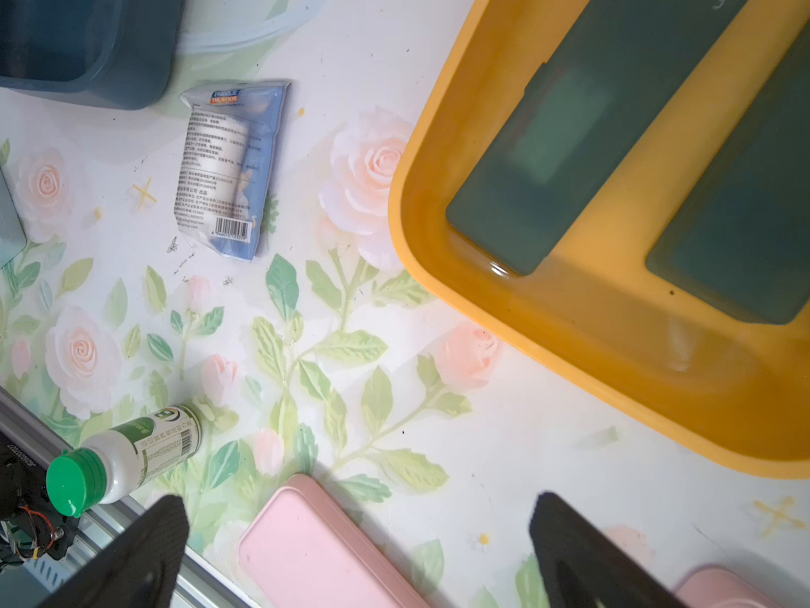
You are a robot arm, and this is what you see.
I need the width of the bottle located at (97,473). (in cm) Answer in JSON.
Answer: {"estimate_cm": 4.7}
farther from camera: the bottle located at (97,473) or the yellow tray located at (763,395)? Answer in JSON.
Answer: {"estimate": "bottle"}
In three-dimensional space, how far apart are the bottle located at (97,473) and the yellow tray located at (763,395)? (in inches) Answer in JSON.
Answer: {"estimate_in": 16.5}
